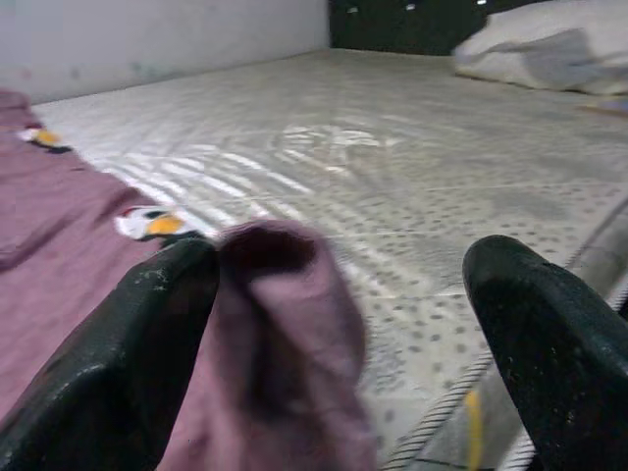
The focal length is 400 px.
Prompt: How far do you reckon the pillow located at (550, 55) is from the point at (308, 151)?
1. 69.7 cm 2. 15.2 cm 3. 149.1 cm 4. 32.6 cm
Response: 1. 69.7 cm

Prompt: Estimate how far the point at (93, 158) lies from the point at (421, 388) in the physical scene.
1. 31.1 cm 2. 101.3 cm 3. 68.4 cm 4. 46.1 cm
Response: 3. 68.4 cm

Prompt: Between the point at (182, 288) and the point at (423, 226), how far is it?
1. 39.3 cm 2. 18.5 cm
Response: 1. 39.3 cm

Prompt: Give me the range from the camera to the pillow located at (550, 55).
1. 52.5 cm 2. 94.2 cm
Response: 2. 94.2 cm

Prompt: checking depth order, the point at (163, 149) or the point at (182, 288) nearer the camera?
1. the point at (163, 149) 2. the point at (182, 288)
Response: 2. the point at (182, 288)

Prompt: At what distance from the camera does the point at (421, 388) appear?
1. 26.9 cm 2. 52.9 cm 3. 13.6 cm
Response: 1. 26.9 cm

Prompt: quick check: the point at (423, 226) or the point at (93, 158) closer to cam?
1. the point at (93, 158) 2. the point at (423, 226)
Response: 2. the point at (423, 226)

